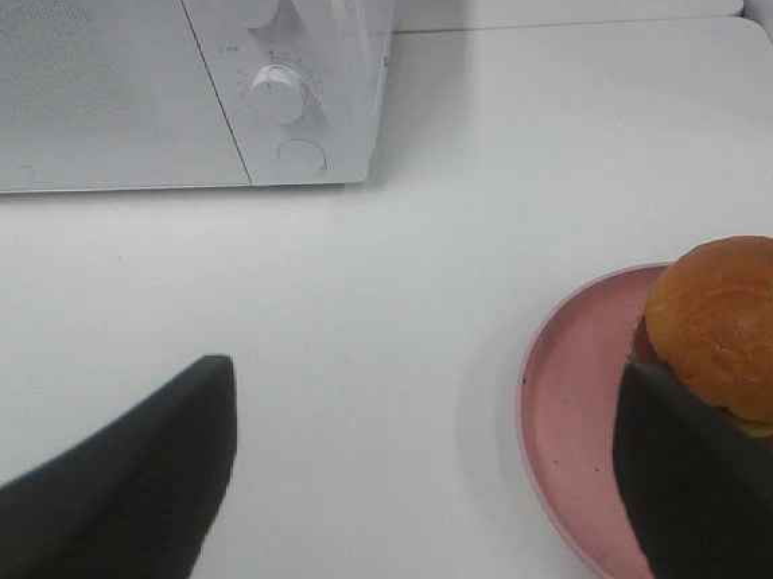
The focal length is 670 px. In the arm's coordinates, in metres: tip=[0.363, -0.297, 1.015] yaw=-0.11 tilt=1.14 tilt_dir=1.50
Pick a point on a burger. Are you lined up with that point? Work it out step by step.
Burger: at (748, 329)
Spot straight below the gripper: below the picture
Offset right in the picture ≈ 0.130 m
Offset up in the picture ≈ 0.110 m
Picture right, in the arm's axes = (cos(yaw), sin(yaw)) = (cos(-0.11), sin(-0.11)) = (0.994, -0.110)
Picture up, in the arm's axes = (-sin(yaw), cos(yaw)) = (0.110, 0.994)
Move = offset right × picture right + offset up × picture up = 0.130 × (0.994, -0.110) + 0.110 × (0.110, 0.994) = (0.141, 0.095) m
New position = tip + move = (0.363, -0.297) + (0.141, 0.095) = (0.504, -0.202) m
Distance to move = √(0.141² + 0.095²) = 0.170 m
Lined up (within 0.02 m)? 0.170 ≥ 0.02, so no
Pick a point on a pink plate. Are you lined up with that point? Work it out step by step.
Pink plate: at (566, 404)
Spot straight below the gripper: below the picture
Offset right in the picture ≈ 0.065 m
Offset up in the picture ≈ 0.137 m
Picture right, in the arm's axes = (cos(yaw), sin(yaw)) = (cos(-0.11), sin(-0.11)) = (0.994, -0.110)
Picture up, in the arm's axes = (-sin(yaw), cos(yaw)) = (0.110, 0.994)
Move = offset right × picture right + offset up × picture up = 0.065 × (0.994, -0.110) + 0.137 × (0.110, 0.994) = (0.080, 0.129) m
New position = tip + move = (0.363, -0.297) + (0.080, 0.129) = (0.443, -0.168) m
Distance to move = √(0.080² + 0.129²) = 0.152 m
Lined up (within 0.02 m)? 0.152 ≥ 0.02, so no
